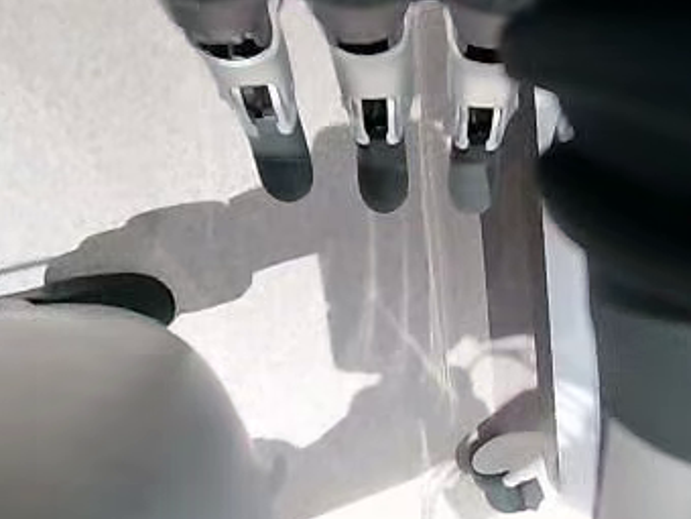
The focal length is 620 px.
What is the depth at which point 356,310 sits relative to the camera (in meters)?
0.725

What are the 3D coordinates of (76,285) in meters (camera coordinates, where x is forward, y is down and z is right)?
(0.629, 0.029, -0.249)

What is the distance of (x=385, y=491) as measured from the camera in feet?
2.369

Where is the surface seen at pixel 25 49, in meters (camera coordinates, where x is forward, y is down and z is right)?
(0.658, -0.183, -0.286)

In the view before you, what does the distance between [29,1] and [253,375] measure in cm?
39.6

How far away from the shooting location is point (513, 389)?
2.418ft

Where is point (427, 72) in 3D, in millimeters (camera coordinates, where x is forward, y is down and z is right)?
(756, -209, 98)

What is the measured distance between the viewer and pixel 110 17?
676mm

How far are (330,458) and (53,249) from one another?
0.353 metres

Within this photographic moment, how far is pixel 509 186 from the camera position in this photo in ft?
2.379

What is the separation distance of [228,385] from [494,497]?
32.1 cm

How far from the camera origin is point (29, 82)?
65.7 cm

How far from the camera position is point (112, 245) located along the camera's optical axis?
25.99 inches

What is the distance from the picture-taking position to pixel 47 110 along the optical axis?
25.95 inches

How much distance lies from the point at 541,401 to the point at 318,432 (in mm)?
264

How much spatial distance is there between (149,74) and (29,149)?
0.133 meters

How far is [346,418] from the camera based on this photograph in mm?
713

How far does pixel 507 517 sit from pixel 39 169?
0.661m
